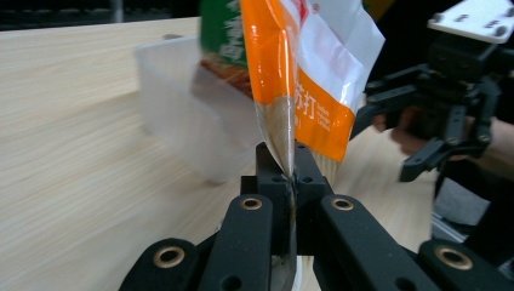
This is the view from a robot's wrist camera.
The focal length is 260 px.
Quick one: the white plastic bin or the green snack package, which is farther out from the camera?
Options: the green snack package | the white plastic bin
the green snack package
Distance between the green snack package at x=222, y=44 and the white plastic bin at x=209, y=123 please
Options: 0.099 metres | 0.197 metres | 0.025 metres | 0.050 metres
0.099 metres
